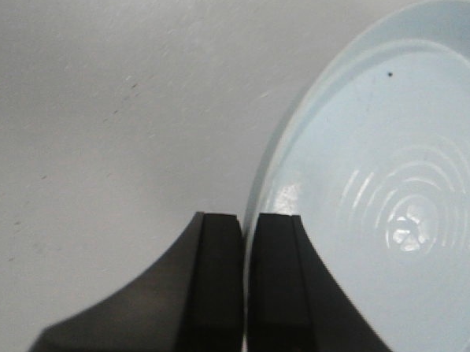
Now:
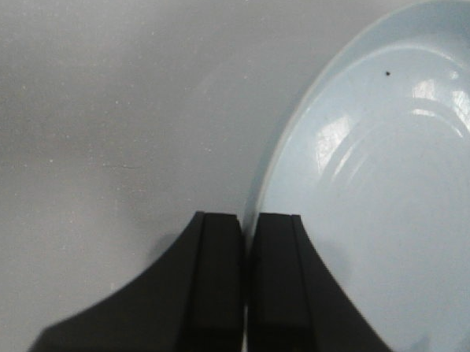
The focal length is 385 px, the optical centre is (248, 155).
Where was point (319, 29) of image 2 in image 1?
out of view
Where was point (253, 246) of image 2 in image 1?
on the gripper
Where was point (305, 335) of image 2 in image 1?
on the gripper
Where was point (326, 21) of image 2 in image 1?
out of view
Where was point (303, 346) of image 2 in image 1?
on the gripper
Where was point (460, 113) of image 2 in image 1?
out of view
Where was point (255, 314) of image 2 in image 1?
on the gripper
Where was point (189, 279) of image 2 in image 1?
on the gripper
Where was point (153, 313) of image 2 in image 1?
on the gripper
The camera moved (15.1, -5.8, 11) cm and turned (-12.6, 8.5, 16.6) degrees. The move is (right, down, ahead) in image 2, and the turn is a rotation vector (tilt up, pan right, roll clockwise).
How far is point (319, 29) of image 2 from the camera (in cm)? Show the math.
Same point in image 1: out of view, so can't triangulate
Depth ≈ 18.8 cm
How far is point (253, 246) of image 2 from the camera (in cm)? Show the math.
Same point in image 1: it moves with the camera, so can't triangulate
Depth ≈ 10.6 cm
